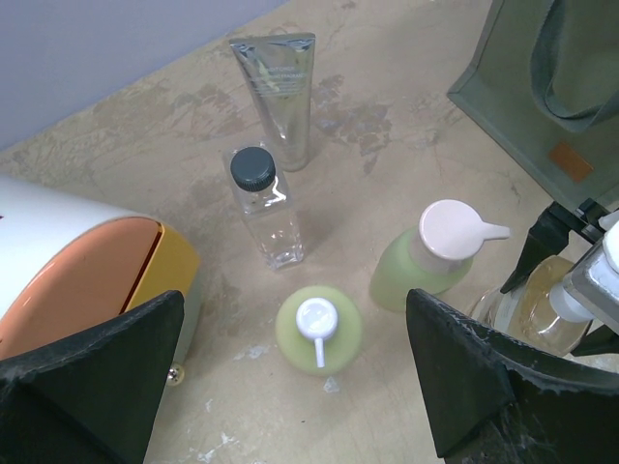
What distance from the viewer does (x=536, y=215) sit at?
1.547ft

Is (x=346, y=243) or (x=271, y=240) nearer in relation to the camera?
(x=271, y=240)

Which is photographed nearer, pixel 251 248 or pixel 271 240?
pixel 271 240

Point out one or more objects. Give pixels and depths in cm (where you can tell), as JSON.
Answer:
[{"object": "tube", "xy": [279, 92], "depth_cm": 37.7}, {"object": "bag", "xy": [522, 68]}, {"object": "domed box", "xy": [78, 280], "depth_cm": 22.3}, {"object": "clear bottle", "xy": [266, 217]}]

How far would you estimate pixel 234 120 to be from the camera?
1.767 feet

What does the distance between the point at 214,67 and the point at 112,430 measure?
581 millimetres

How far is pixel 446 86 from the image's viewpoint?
54.7 centimetres

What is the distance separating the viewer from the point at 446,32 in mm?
585

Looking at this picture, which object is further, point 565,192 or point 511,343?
point 565,192

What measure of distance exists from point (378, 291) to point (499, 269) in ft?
0.53

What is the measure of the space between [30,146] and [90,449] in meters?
0.60

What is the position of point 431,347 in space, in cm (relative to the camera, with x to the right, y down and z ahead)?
(3.7, 3.5, 11.8)

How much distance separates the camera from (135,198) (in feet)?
1.64

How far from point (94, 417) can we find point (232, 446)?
1.157 feet

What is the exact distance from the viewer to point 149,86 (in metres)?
0.57

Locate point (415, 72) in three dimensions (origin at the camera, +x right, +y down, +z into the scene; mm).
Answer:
(151, -244, 558)

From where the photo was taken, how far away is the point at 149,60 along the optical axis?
1.856 feet

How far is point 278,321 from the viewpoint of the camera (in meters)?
0.32
